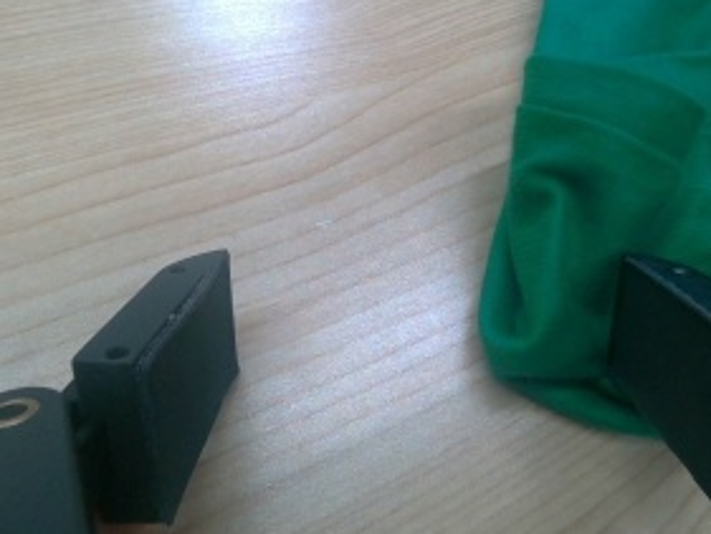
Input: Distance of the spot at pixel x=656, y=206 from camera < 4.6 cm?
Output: No.
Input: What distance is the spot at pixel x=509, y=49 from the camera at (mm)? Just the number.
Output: 152
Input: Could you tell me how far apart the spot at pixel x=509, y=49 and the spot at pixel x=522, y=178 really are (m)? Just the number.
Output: 0.068
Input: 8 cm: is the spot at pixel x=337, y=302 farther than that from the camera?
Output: Yes.
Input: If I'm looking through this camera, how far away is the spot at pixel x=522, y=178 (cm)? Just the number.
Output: 10.2
